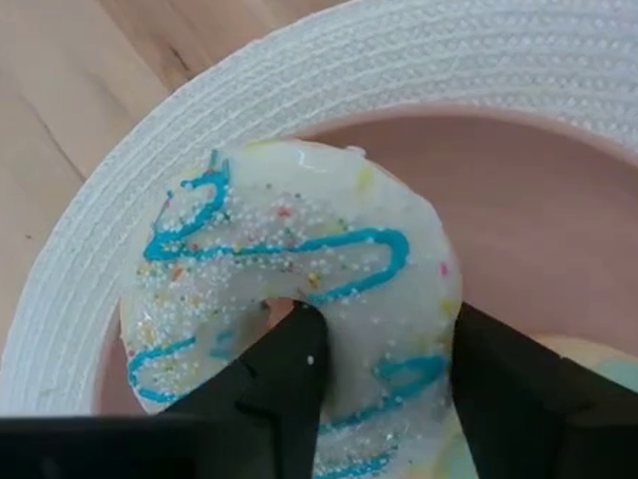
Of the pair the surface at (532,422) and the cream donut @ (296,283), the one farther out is the cream donut @ (296,283).
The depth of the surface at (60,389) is 17.7 centimeters.
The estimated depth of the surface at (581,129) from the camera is 11.4 centimeters.
